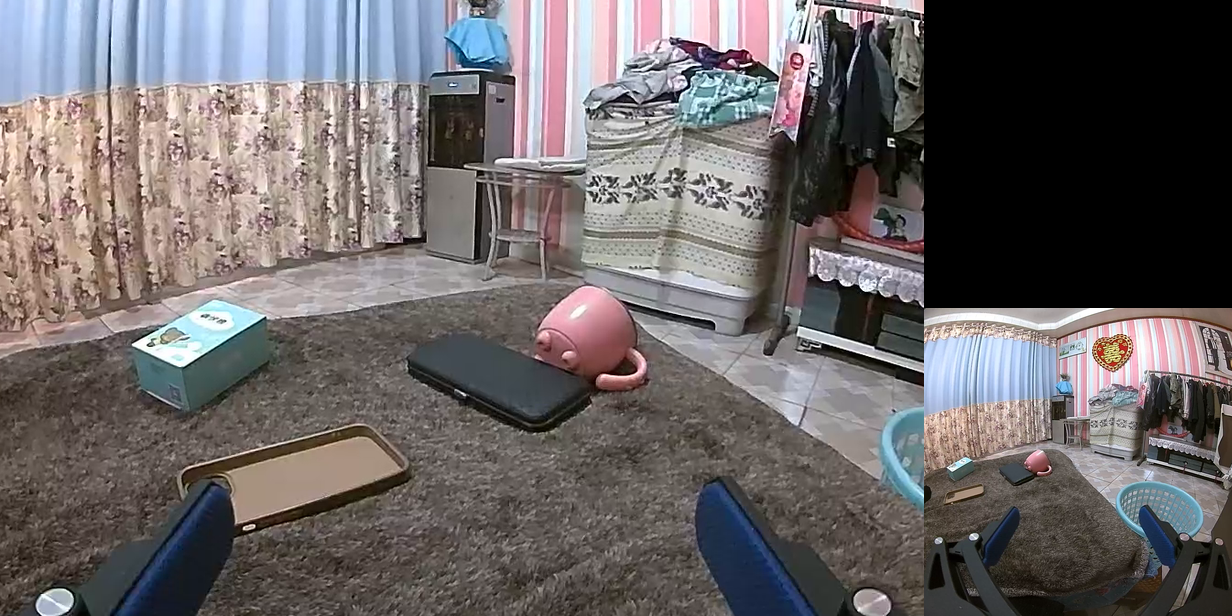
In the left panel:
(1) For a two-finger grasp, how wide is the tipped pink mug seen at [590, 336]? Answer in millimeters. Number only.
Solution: 100
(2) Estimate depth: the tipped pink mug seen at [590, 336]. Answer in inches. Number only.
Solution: 18.6
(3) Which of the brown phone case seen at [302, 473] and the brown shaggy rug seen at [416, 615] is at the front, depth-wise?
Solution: brown shaggy rug
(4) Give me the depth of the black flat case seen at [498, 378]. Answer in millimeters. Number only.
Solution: 469
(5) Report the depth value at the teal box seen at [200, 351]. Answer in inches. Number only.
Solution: 16.9
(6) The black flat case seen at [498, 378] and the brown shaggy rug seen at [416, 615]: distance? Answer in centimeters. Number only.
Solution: 24.6
